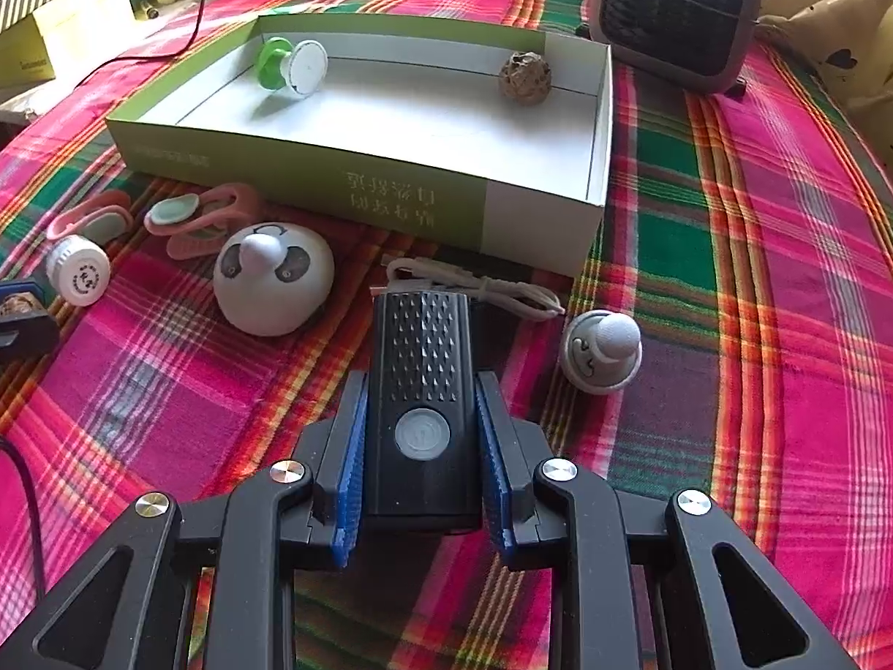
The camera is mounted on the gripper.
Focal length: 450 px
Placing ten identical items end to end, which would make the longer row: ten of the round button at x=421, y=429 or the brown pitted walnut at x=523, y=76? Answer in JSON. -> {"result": "the brown pitted walnut"}
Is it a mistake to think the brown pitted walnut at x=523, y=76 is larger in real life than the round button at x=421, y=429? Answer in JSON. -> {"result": "no"}
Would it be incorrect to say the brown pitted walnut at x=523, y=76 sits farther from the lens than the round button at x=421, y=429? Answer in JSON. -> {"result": "no"}
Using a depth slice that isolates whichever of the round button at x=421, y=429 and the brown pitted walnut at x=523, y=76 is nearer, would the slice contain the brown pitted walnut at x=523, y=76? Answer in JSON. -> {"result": "no"}
